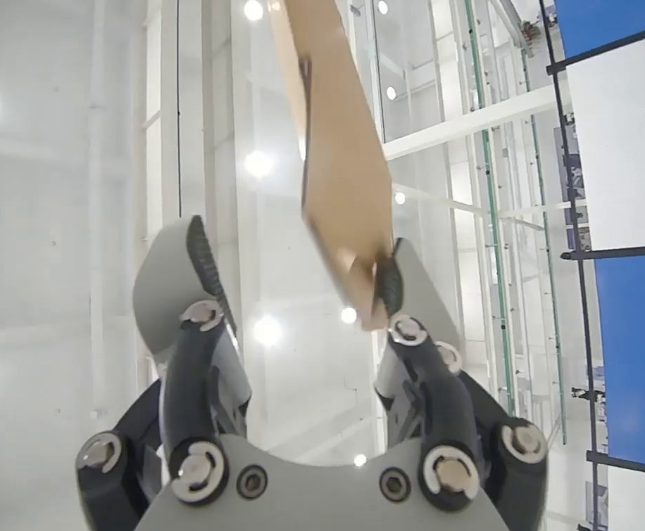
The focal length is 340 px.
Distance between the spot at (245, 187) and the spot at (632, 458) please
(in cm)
Roughly 453.4 centimeters.

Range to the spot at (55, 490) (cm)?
Roughly 271.8 centimeters from the viewpoint.

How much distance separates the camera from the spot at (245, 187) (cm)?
445.7 centimeters, roughly.

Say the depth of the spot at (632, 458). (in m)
Looks like 2.162 meters.

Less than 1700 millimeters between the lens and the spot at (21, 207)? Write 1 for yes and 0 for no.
0

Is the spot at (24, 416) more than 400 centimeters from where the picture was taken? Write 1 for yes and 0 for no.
0

